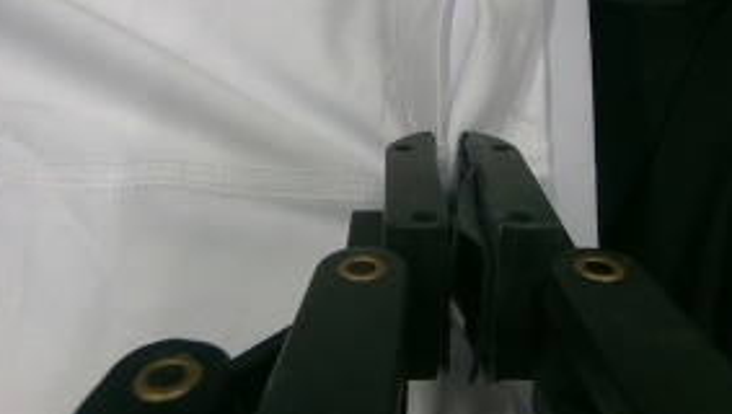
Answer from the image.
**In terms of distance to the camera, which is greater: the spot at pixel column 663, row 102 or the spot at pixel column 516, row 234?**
the spot at pixel column 663, row 102

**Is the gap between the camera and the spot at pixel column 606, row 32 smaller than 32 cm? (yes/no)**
yes

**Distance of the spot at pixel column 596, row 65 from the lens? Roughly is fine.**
24 cm

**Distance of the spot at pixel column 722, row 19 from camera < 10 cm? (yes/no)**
no

